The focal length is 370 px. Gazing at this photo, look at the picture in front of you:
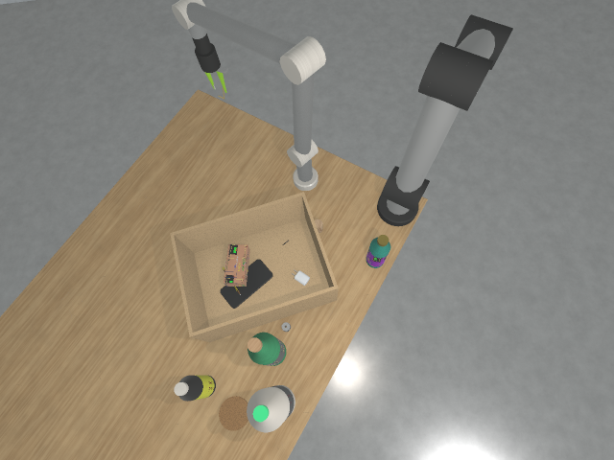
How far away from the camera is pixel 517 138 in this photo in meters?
2.067

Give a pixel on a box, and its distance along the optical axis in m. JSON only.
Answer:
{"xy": [237, 265], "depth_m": 1.115}

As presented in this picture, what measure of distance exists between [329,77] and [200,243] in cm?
161.0

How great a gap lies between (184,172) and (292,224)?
1.461 feet

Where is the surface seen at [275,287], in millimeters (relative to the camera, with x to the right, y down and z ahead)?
(-97, 177, 1135)

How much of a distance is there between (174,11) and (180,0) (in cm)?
3.4

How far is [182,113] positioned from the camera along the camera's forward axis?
4.614ft

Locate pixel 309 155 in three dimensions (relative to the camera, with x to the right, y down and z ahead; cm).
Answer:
(0.7, -22.1, 108.5)

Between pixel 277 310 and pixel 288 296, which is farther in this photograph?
pixel 288 296

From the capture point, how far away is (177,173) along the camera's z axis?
1308mm

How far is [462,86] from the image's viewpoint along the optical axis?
2.298 ft

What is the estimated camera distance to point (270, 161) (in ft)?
4.286

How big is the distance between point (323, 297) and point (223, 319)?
1.078ft

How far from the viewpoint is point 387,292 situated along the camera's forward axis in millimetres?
1788

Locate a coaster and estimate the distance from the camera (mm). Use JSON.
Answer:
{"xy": [233, 413], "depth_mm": 1010}

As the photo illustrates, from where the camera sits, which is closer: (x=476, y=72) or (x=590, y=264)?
(x=476, y=72)

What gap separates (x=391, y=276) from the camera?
1.816 metres

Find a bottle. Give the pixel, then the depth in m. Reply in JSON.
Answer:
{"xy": [378, 251], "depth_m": 1.013}

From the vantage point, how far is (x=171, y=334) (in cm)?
110.1

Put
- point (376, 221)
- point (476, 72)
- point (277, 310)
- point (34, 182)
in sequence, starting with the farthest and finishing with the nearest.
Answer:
point (34, 182), point (376, 221), point (277, 310), point (476, 72)
